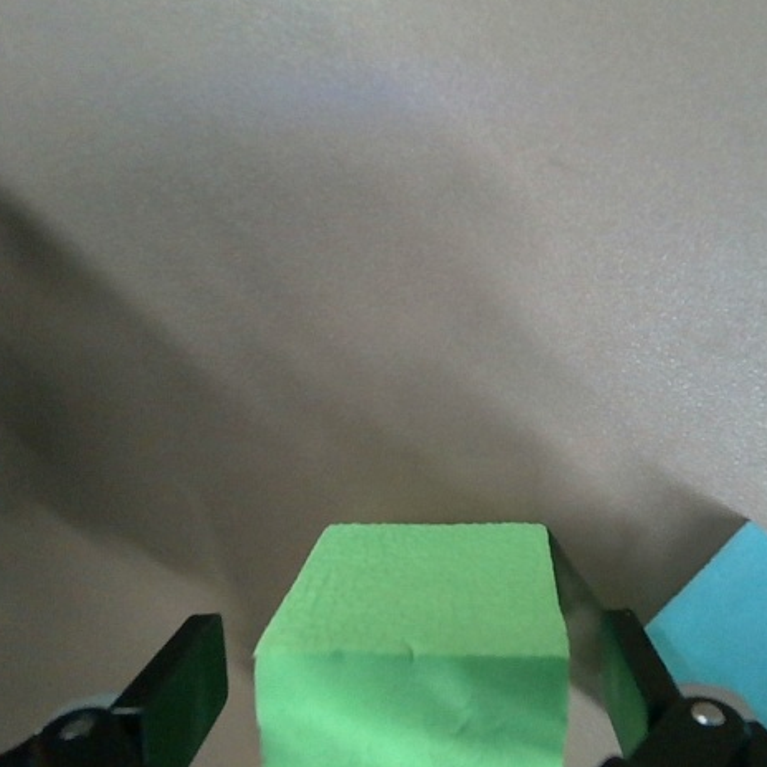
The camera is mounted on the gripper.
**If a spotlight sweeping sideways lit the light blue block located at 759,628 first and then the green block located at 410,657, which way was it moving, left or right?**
left

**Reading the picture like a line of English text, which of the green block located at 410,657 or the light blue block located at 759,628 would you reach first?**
the green block

